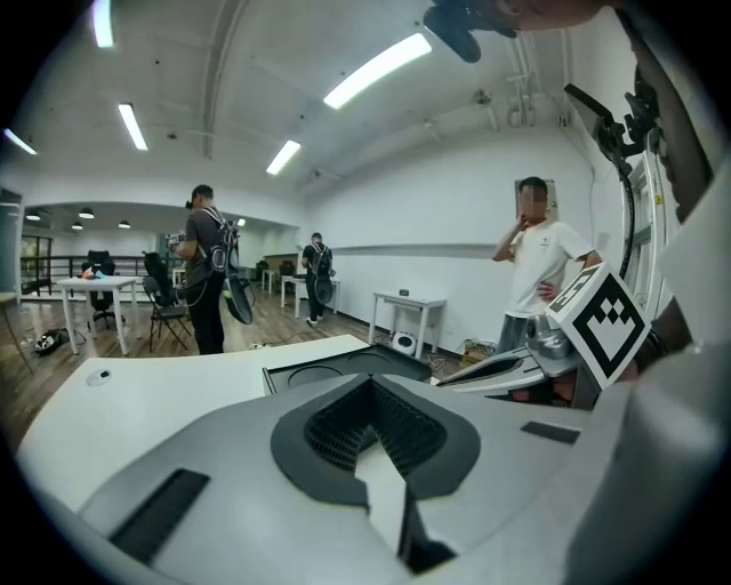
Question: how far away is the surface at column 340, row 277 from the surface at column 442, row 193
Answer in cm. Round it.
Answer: Approx. 240 centimeters

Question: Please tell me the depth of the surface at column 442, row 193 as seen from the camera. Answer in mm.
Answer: Approx. 2006 millimeters

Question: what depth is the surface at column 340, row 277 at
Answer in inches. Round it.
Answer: Approx. 140 inches

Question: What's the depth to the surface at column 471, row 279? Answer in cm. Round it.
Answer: Approx. 186 centimeters

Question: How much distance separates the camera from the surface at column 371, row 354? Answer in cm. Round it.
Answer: Approx. 33 centimeters

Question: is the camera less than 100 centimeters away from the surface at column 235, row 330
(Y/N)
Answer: N

